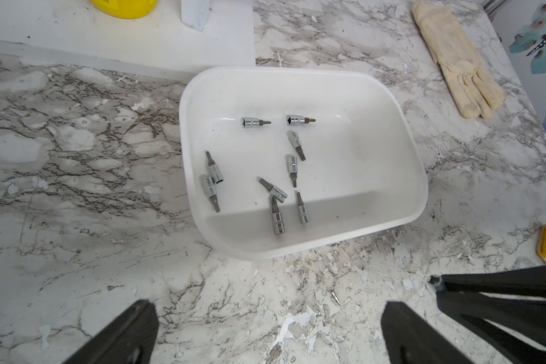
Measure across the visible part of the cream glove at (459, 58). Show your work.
Real span ~ 23.5 cm
Edges: (433, 6), (489, 116)
Span in pixels = sqrt((489 - 433)**2 + (116 - 6)**2) = 123 px
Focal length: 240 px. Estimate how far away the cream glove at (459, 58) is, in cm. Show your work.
Depth = focal length * real span / span in pixels = 240 * 23.5 / 123 = 45.9 cm
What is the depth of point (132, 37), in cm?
25.6
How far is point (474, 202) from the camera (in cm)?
37.1
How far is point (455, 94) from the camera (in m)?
0.428
